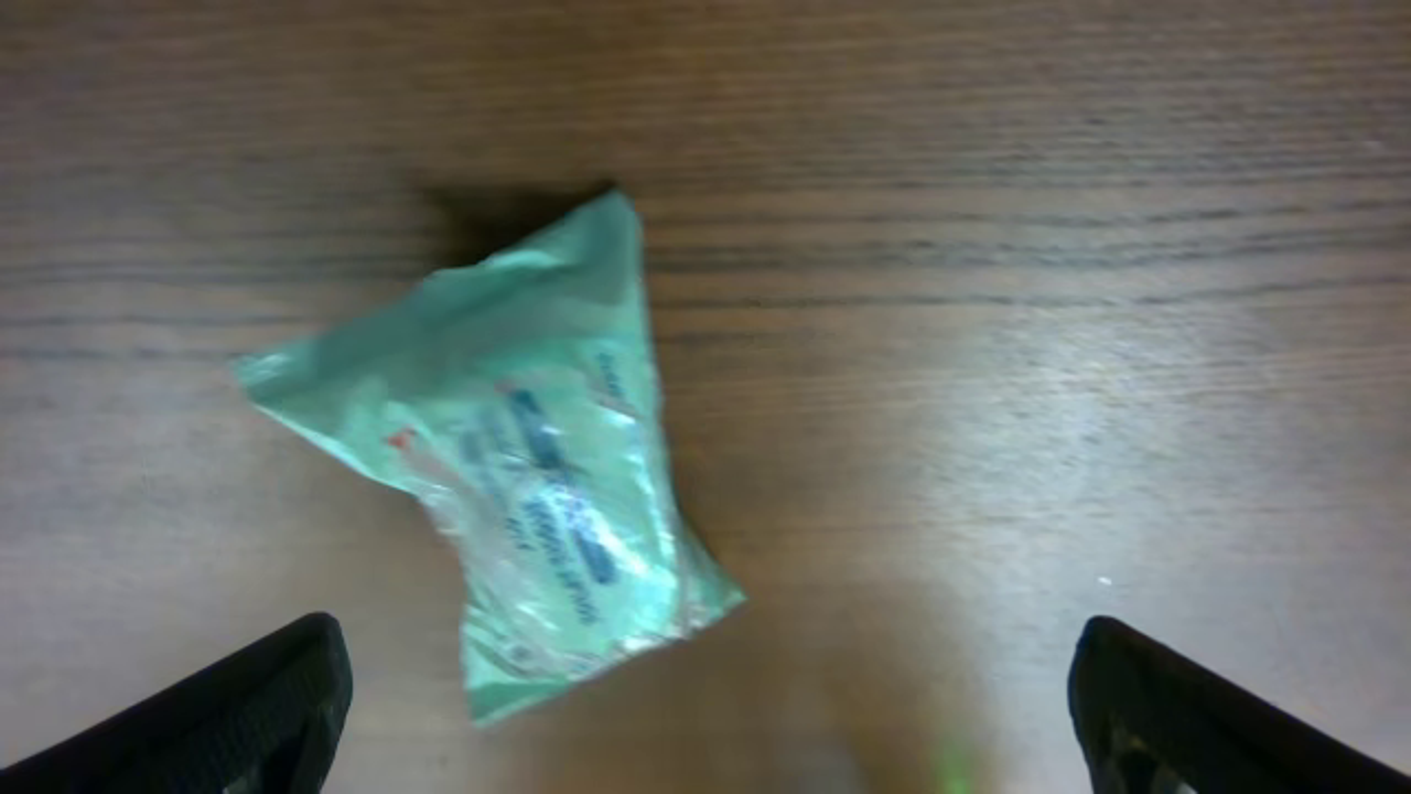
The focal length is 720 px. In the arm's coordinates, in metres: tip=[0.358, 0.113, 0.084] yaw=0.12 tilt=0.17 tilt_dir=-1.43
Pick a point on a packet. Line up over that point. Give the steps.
Packet: pixel (477, 395)
Going straight down, the gripper lands at: (699, 323)
Offset right in the picture: about -0.042 m
Offset up in the picture: about 0.006 m (as if seen from straight overhead; perspective puts the point's pixel below the landing spot)
Picture right, in the arm's axes = (cos(yaw), sin(yaw)) = (cos(0.12), sin(0.12)) = (0.993, 0.120)
Picture up, in the arm's axes = (-sin(yaw), cos(yaw)) = (-0.120, 0.993)
Move = offset right * picture right + offset up * picture up = -0.042 * (0.993, 0.120) + 0.006 * (-0.120, 0.993) = (-0.042, 0.001) m
Target = tip + move = (0.358, 0.113) + (-0.042, 0.001) = (0.316, 0.114) m
Distance to move = sqrt((-0.042)^2 + 0.001^2) = 0.042 m
Lined up before moving (within 0.02 m)? 0.042 >= 0.02, so no
